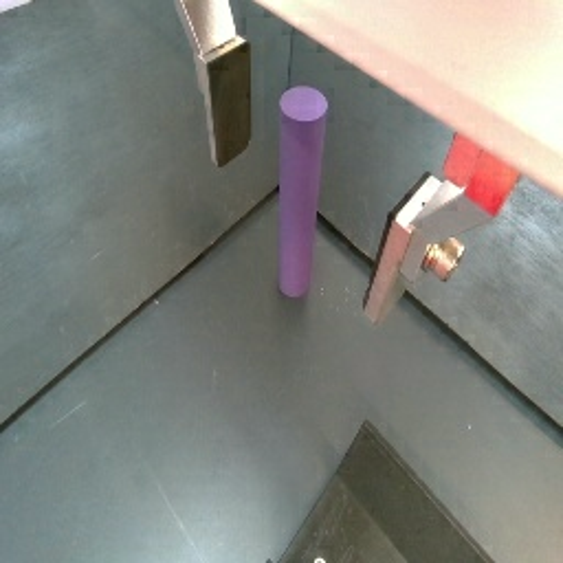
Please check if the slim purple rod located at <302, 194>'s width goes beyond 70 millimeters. No
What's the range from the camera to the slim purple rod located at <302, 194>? 26.2 centimeters
